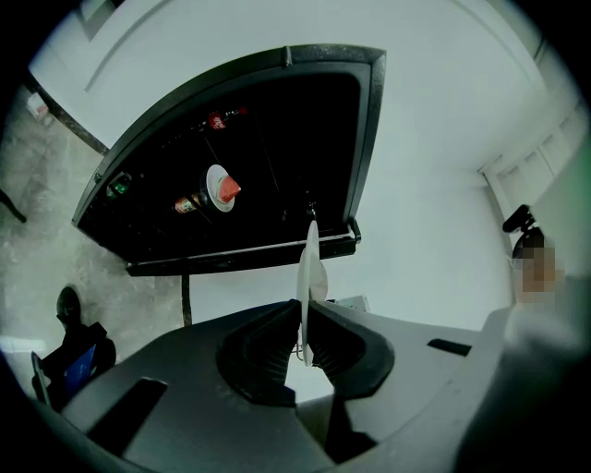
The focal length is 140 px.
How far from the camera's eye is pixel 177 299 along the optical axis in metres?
0.716

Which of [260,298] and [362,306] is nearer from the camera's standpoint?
[362,306]

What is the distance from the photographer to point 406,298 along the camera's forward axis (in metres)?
0.631

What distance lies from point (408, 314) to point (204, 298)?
1204mm

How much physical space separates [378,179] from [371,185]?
0.056 metres

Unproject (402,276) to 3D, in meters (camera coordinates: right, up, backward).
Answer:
(0.573, -0.236, -0.663)

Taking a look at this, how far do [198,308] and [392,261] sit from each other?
119.8 centimetres

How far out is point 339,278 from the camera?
0.692m

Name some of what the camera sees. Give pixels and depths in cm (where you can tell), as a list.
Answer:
- plate (309, 259)
- red wedge (222, 187): 37.4 cm

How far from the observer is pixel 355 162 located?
0.644ft

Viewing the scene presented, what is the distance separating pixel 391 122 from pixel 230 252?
2.756ft

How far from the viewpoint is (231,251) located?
0.393 meters

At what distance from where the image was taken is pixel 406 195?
778 millimetres

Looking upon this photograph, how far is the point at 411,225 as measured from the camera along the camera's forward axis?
2.383 feet

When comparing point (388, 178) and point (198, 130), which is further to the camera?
point (388, 178)

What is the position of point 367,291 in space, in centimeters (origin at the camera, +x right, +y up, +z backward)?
(35.8, -30.0, -66.3)

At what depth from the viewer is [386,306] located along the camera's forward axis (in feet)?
2.079

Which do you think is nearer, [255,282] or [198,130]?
[198,130]
